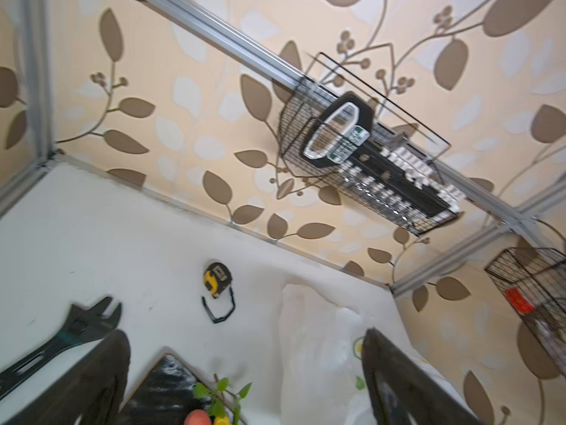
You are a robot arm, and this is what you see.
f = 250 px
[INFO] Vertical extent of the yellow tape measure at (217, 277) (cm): 3.6
